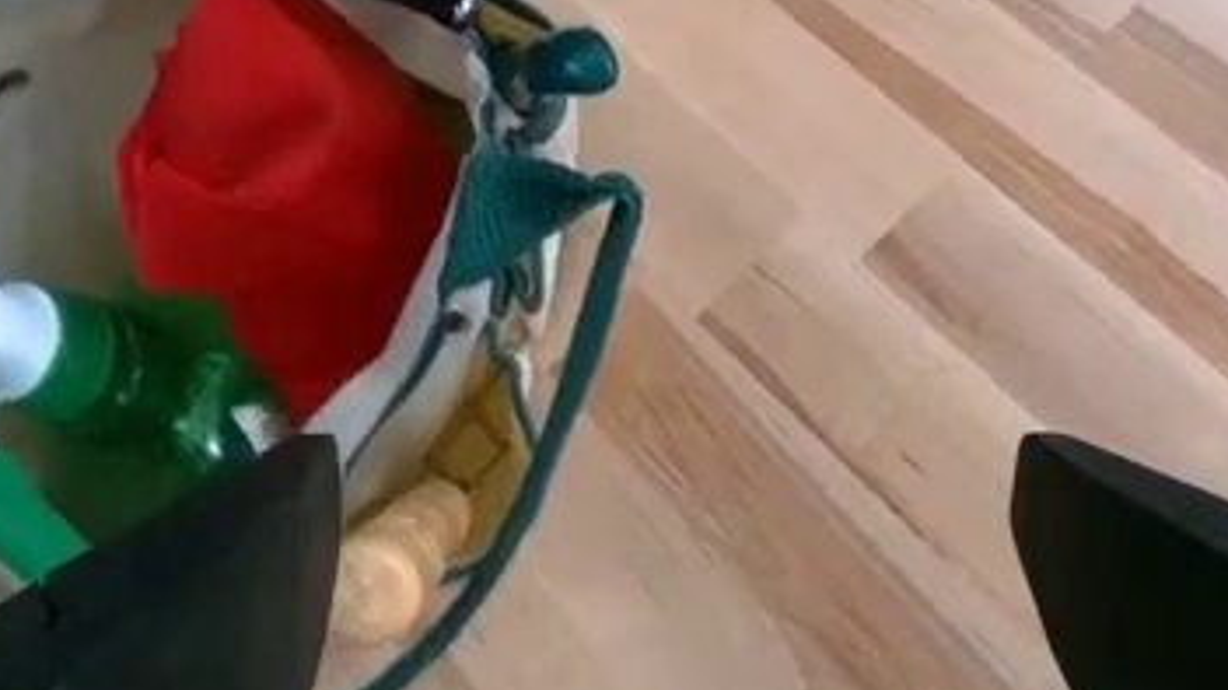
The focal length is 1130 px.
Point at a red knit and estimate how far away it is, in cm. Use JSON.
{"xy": [285, 159], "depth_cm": 21.0}
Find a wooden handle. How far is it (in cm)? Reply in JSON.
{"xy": [397, 555], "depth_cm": 17.1}
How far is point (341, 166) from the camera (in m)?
0.214
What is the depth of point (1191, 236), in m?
0.316
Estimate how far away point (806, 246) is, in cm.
34.0
